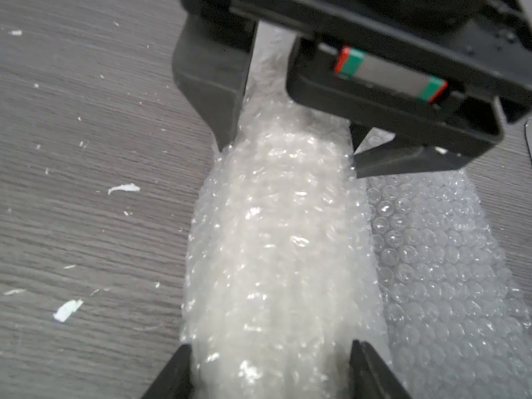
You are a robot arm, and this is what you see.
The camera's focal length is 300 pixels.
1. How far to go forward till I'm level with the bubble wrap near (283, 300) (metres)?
Around 0.005 m
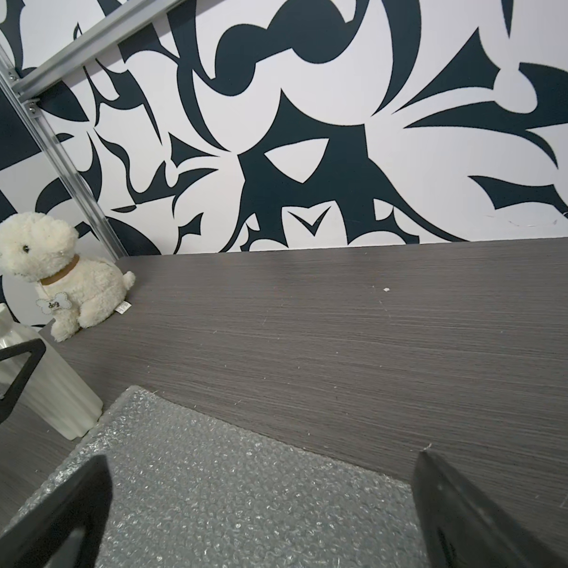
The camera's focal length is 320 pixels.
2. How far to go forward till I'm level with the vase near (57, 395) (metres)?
Around 0.227 m
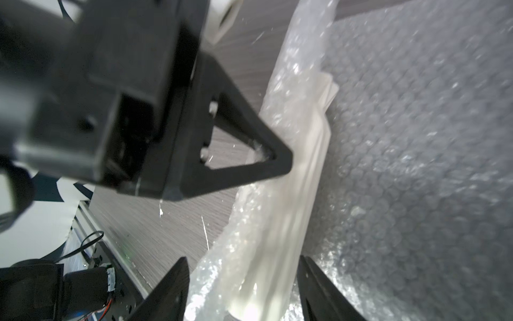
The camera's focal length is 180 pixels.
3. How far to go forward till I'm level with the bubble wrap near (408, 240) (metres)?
Around 0.029 m
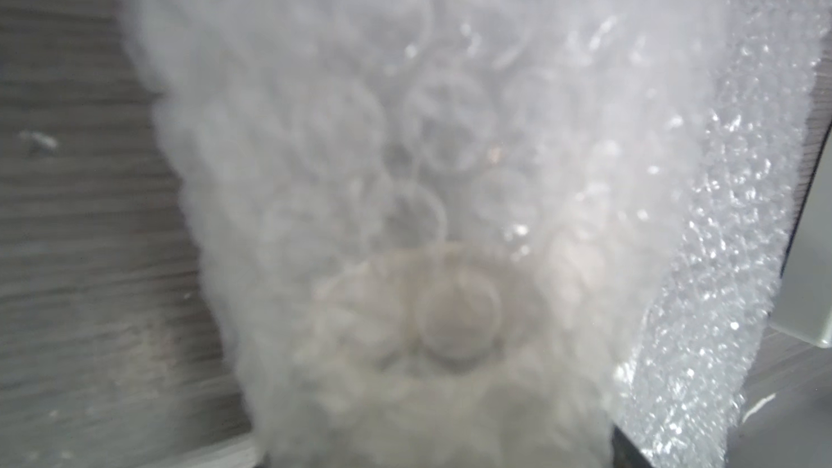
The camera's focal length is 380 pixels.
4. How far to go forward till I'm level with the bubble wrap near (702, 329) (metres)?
Around 0.061 m
